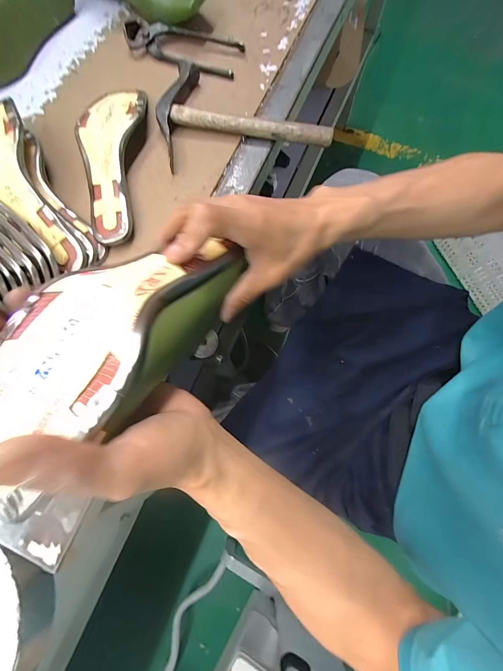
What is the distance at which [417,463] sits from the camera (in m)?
0.339

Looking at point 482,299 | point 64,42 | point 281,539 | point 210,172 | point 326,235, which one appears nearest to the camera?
point 281,539

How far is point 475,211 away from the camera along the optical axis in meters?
0.282

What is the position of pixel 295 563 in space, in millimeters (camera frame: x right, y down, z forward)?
(29, 154, 201)

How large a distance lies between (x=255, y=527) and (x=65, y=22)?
72.1 cm

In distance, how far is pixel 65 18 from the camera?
0.456 m

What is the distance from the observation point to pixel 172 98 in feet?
1.323

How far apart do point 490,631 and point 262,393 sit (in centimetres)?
35.8

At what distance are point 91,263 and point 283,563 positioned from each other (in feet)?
1.151

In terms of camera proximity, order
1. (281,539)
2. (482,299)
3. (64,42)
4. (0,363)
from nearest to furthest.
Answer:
(0,363), (281,539), (64,42), (482,299)

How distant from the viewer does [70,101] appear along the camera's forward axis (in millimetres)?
429

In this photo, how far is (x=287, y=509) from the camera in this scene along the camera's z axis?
0.208m

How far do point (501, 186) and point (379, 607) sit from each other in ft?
1.176

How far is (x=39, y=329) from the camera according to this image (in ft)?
0.523

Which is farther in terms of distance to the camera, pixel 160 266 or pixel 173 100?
pixel 173 100

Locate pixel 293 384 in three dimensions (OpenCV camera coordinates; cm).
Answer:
(6.6, 7.6, 46.4)

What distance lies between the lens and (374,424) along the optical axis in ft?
1.367

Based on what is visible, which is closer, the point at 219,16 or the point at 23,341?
the point at 23,341

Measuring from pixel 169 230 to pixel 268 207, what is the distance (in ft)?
0.258

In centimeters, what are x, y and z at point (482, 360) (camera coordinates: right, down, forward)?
(25.3, 2.7, 32.8)

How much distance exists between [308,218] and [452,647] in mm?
293

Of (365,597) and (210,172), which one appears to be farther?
(210,172)

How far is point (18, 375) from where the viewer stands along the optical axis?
0.150m
